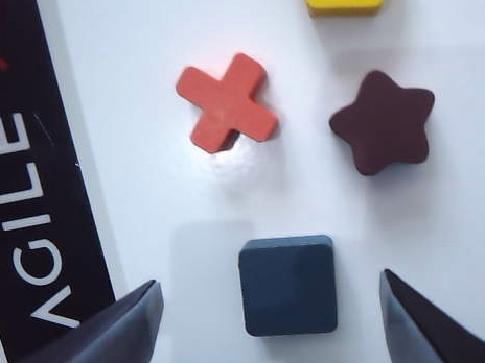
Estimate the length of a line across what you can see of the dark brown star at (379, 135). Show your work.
Physical size ≈ 3.1 cm
Opposite edges: (364, 175), (399, 85)
Size in the image = √((399 - 364)² + (175 - 85)²) = 97 px
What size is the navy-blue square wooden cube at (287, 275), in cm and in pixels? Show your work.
Physical size ≈ 3.4 cm
Opposite edges: (285, 238), (291, 334)
Size in the image = √((291 - 285)² + (334 - 238)²) = 96 px
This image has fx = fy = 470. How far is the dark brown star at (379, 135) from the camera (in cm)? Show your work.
Distance from the camera = focal length × physical size / size in the image = 470 × 3.1 / 97 = 15.0 cm
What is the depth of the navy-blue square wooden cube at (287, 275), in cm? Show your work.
Distance from the camera = focal length × physical size / size in the image = 470 × 3.4 / 96 = 16.6 cm
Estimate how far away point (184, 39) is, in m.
0.170
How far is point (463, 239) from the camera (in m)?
0.176
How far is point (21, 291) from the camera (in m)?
0.234
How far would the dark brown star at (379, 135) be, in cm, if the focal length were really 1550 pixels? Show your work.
Distance from the camera = focal length × physical size / size in the image = 1550 × 3.1 / 97 = 49.5 cm
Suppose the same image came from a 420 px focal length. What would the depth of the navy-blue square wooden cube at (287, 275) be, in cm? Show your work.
Distance from the camera = focal length × physical size / size in the image = 420 × 3.4 / 96 = 14.9 cm
